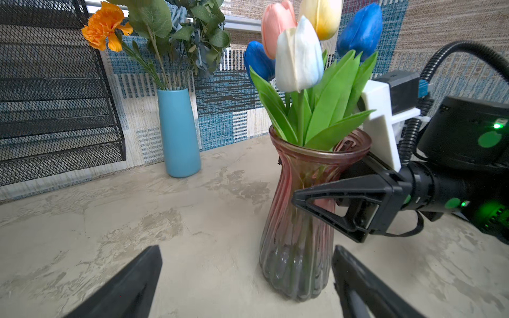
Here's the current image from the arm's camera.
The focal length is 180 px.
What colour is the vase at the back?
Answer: The vase at the back is light blue.
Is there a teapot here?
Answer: No, there's no teapot in view.
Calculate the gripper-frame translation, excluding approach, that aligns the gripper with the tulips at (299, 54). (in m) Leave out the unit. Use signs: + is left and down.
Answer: (-0.038, -0.090)
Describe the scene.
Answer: Two vases of flowers stand on a pale, marbled surface, with woven-looking panels behind them. A black robotic gripper reaches in from the right to the ribbed glass vase in front. Two dark, blurry gripper fingers show at the bottom edge.
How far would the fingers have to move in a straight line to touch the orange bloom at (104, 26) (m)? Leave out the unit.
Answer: 0.379
